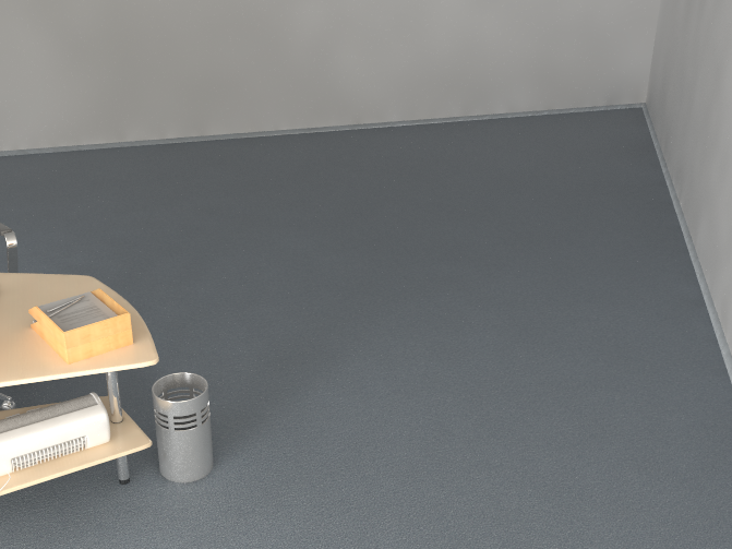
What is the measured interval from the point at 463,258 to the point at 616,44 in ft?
11.9

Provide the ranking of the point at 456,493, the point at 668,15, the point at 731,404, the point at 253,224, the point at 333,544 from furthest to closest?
the point at 668,15
the point at 253,224
the point at 731,404
the point at 456,493
the point at 333,544

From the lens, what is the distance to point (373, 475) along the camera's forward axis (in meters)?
3.76

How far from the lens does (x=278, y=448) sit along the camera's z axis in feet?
12.8

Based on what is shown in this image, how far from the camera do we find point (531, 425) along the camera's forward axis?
4086 millimetres

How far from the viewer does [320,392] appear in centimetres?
430

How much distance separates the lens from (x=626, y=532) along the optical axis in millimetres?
3476

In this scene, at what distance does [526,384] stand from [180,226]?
2.59 m

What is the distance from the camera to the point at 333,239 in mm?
5841

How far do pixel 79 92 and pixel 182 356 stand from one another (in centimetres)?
334

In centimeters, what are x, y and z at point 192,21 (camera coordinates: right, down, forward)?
(-128, -186, 718)

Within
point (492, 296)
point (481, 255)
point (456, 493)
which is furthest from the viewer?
point (481, 255)

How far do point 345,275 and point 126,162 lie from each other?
2475 millimetres

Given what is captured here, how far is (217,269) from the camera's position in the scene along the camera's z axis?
214 inches

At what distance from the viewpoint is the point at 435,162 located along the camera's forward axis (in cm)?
717

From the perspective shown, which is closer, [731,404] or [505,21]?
[731,404]

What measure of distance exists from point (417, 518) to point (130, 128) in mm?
4756

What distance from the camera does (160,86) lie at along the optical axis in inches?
288

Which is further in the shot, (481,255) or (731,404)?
(481,255)

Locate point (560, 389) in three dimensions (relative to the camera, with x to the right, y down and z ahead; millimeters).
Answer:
(876, 517, 4348)

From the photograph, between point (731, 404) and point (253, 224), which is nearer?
point (731, 404)

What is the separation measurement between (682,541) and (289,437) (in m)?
1.57

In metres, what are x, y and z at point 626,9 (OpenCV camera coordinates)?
(2.20, -2.23, 8.20)
